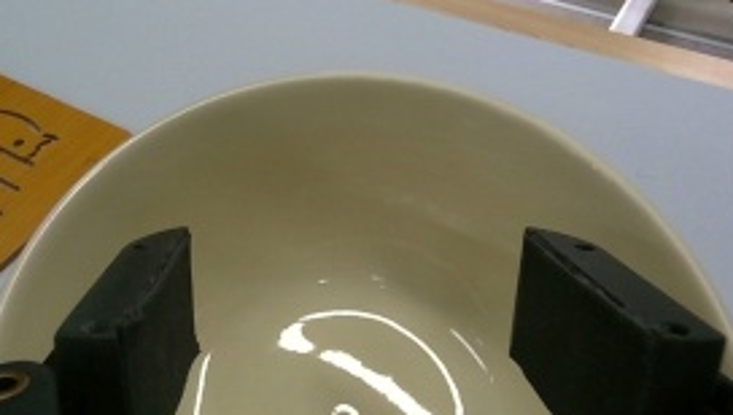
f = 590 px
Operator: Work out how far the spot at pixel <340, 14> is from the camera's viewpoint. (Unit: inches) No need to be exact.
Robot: 15 in
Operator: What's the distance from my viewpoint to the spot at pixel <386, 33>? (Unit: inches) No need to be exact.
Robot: 14 in
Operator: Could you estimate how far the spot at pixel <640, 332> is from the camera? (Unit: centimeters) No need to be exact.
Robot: 7 cm
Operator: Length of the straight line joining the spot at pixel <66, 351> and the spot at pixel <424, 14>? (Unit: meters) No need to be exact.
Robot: 0.35 m
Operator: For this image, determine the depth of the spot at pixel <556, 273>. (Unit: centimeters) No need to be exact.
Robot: 9 cm
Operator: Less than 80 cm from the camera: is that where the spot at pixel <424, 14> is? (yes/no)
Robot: yes
